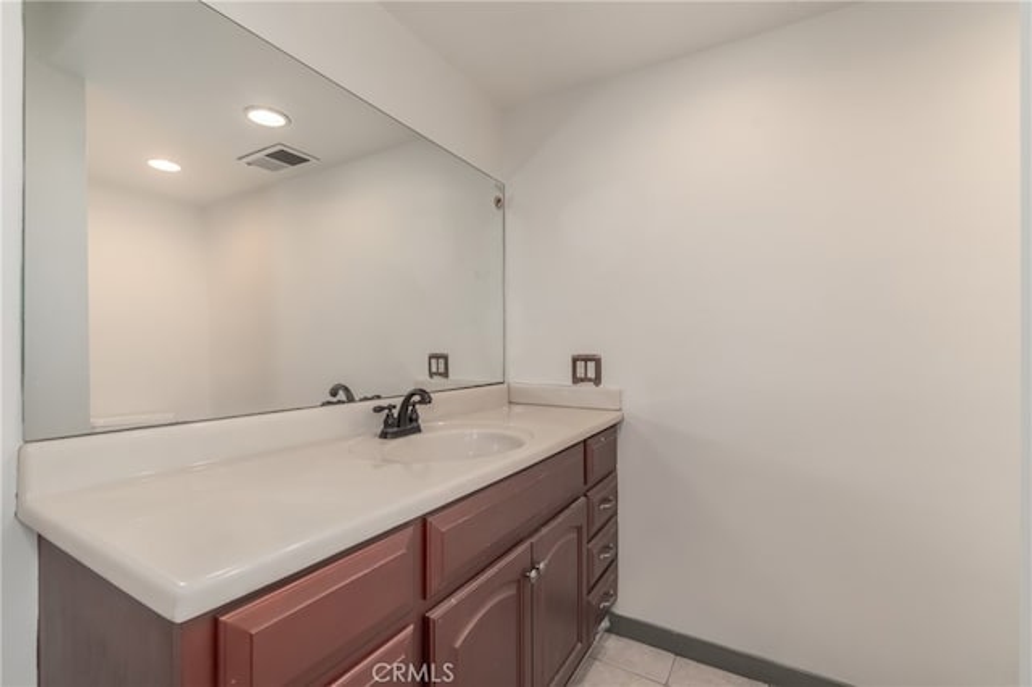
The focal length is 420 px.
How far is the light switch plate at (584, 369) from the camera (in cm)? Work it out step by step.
Edge pixels: (594, 353), (594, 386)
True size ≈ 13.7 cm
Size in pixels = 386 − 353 = 33 px
Depth = focal length × true size / size in pixels = 420 × 13.7 / 33 = 174.4 cm
